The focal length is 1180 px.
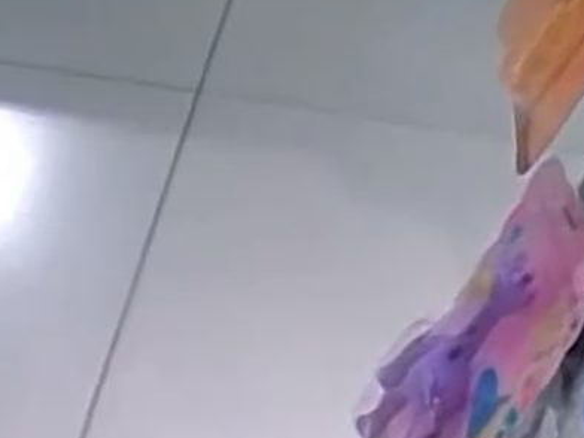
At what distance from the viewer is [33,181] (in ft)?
4.71

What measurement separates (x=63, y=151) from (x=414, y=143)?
417 millimetres

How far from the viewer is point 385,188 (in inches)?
55.77

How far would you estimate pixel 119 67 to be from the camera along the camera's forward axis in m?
1.34

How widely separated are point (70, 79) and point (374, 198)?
38.5 centimetres

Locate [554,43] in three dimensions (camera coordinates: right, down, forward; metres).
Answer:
(0.125, -0.083, 0.564)

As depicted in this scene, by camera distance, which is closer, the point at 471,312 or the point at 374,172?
the point at 471,312

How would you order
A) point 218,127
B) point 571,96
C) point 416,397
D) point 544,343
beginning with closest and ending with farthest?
1. point 571,96
2. point 544,343
3. point 416,397
4. point 218,127

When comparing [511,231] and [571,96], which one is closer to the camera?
[571,96]

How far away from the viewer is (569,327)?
0.63 metres

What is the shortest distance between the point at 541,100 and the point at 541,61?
0.02 meters

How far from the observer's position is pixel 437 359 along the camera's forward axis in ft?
2.40

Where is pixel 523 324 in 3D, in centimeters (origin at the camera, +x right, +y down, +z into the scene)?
(13.4, 6.1, 68.8)

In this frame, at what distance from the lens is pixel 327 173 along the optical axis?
1.40 meters

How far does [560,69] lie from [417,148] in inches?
33.10

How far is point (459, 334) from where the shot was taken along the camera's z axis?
0.71m

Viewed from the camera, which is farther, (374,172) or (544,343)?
(374,172)

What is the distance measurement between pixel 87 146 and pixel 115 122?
2.27 inches

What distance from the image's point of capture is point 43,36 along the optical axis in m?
1.39

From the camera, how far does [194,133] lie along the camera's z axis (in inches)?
52.50

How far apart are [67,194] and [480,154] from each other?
0.50m

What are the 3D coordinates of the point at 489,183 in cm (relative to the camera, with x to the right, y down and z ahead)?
(23.6, -4.2, 141.7)

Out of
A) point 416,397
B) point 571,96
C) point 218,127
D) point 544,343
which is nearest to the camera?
point 571,96
